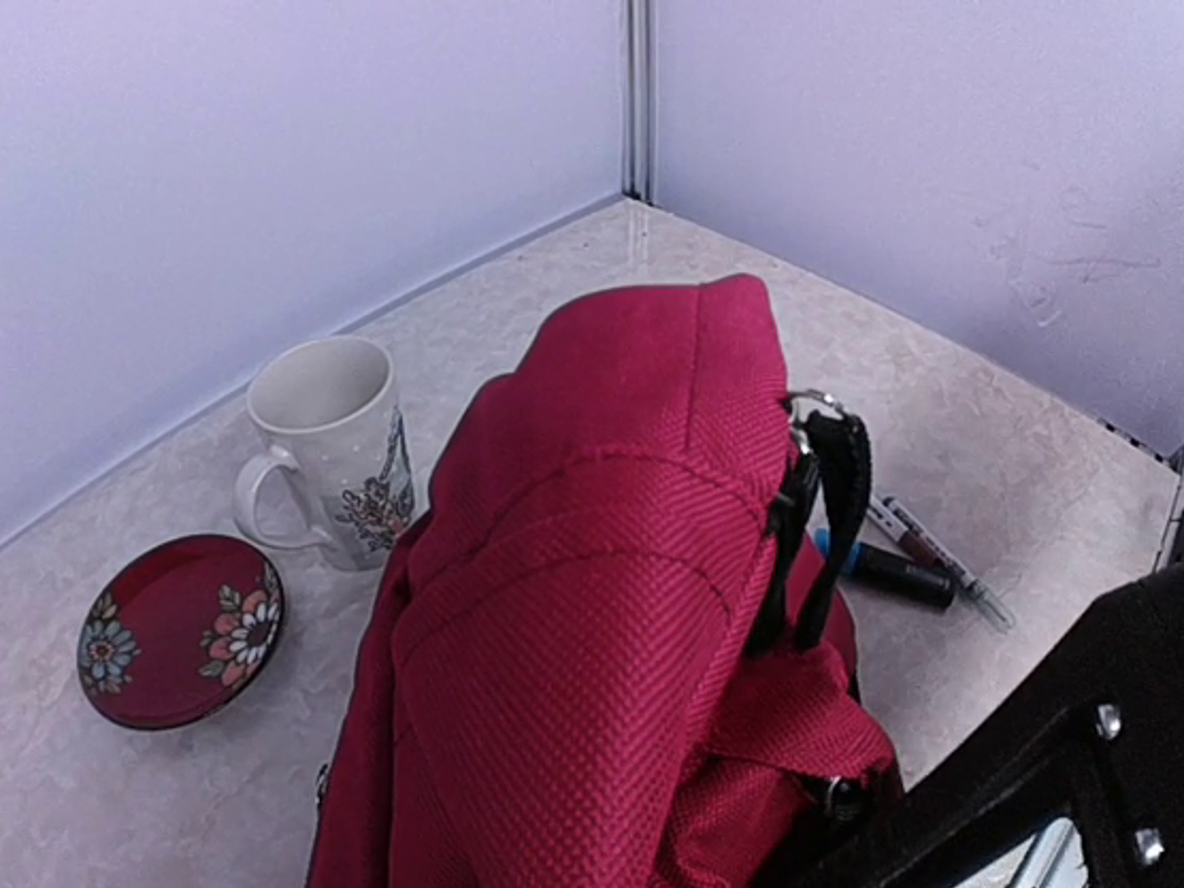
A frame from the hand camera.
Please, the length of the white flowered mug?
roughly 144 millimeters
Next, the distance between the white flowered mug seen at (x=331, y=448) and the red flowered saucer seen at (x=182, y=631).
roughly 182 millimeters
